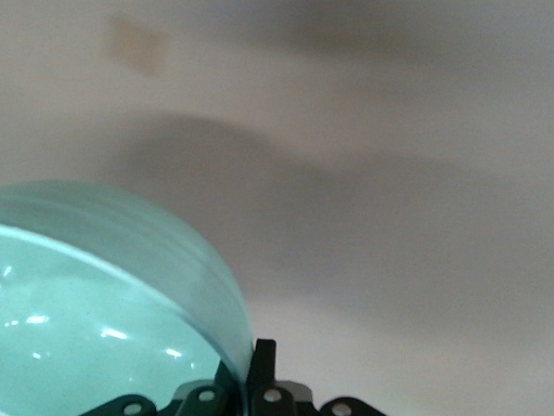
<question>Point to a green bowl. If something is missing from the image, reply 'N/A'.</question>
<answer>[73, 309]</answer>
<question>Who's closer to the camera, point [327, 361] or point [41, 72]?</question>
<answer>point [41, 72]</answer>
<question>Depth estimate for point [37, 271], please. (in cm) Just the number.</question>
<answer>17.1</answer>
